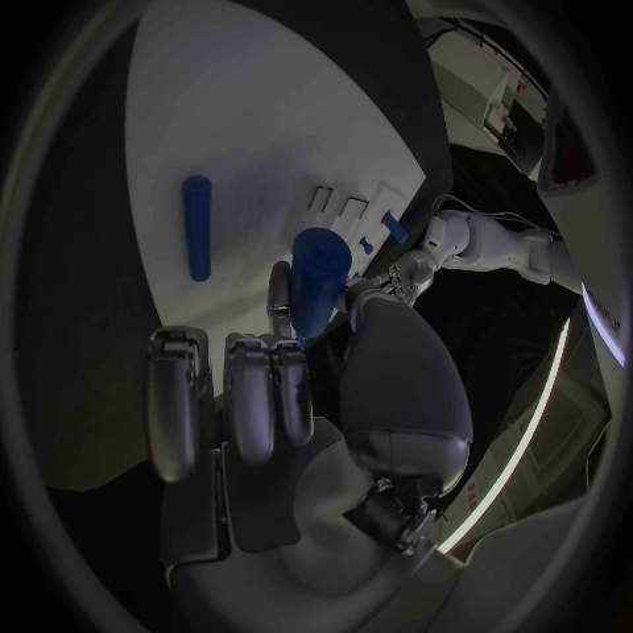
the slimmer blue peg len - 5.3 cm
